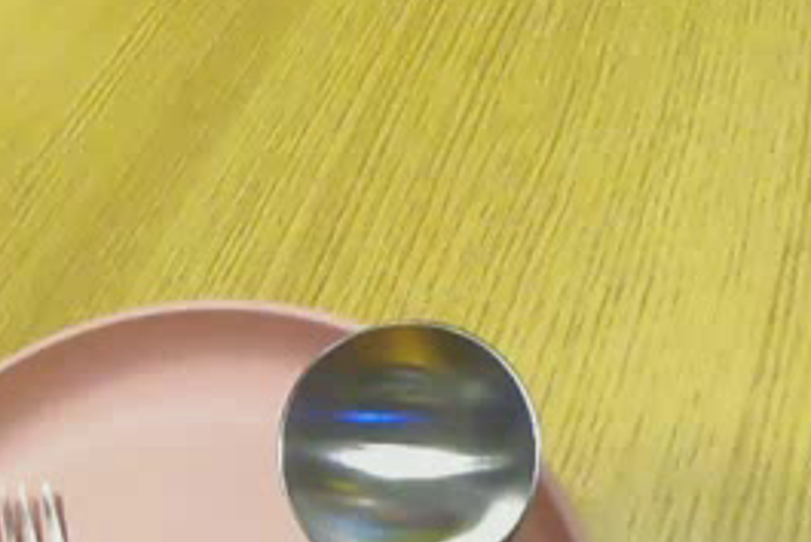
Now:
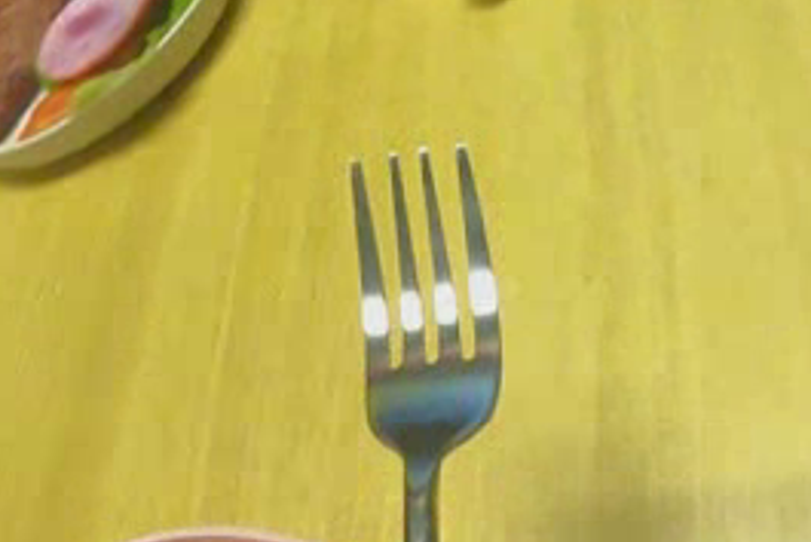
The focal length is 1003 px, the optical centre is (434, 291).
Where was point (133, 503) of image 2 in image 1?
[187, 266]
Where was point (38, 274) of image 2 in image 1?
[145, 8]
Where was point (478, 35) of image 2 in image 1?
out of view
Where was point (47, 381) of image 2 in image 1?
[117, 123]
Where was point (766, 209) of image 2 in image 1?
out of view
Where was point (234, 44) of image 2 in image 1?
out of view
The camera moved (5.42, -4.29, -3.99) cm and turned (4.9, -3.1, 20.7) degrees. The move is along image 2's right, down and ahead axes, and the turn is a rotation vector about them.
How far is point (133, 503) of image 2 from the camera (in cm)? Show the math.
Match in image 1: (187, 266)
Lens distortion: too large to triangulate
Estimated depth: about 34.6 cm
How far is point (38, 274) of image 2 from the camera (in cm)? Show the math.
Match in image 1: (145, 8)
Lens distortion: too large to triangulate
Estimated depth: about 45.2 cm
